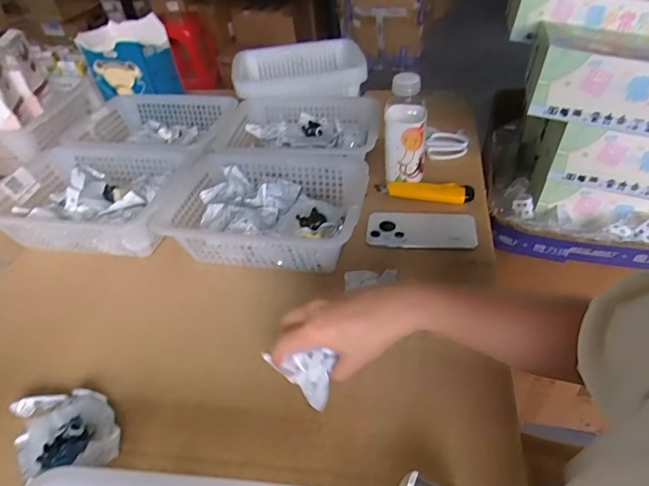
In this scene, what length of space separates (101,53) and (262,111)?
0.376 meters

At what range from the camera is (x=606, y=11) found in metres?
0.710

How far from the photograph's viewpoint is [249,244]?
22.14 inches

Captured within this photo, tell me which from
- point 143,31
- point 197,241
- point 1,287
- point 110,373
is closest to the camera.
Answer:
point 110,373

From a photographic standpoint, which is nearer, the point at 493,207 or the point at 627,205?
the point at 627,205

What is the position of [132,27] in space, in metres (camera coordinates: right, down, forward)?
(-0.421, -0.479, 0.994)

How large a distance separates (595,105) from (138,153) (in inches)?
28.33

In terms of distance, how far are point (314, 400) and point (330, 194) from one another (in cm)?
34.6

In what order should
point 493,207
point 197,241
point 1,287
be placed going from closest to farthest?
point 197,241 → point 1,287 → point 493,207

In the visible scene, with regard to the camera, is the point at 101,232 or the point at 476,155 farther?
the point at 476,155

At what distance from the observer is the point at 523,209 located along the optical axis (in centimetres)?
69.8

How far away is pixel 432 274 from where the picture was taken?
61.3 cm

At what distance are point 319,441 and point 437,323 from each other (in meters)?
0.170

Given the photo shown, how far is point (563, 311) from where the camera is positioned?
1.293 ft

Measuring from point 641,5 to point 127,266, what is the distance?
0.952m

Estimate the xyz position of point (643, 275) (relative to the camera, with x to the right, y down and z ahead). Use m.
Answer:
(0.270, 0.028, 0.341)

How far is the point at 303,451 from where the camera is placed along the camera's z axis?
42.1cm

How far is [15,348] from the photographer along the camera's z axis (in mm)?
561

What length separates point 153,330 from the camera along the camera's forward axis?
558 mm

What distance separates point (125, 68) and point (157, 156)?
32.6cm

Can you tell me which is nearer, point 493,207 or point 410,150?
point 410,150

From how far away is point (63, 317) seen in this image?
0.590 m

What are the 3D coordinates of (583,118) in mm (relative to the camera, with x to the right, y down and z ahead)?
(379, -183, 596)
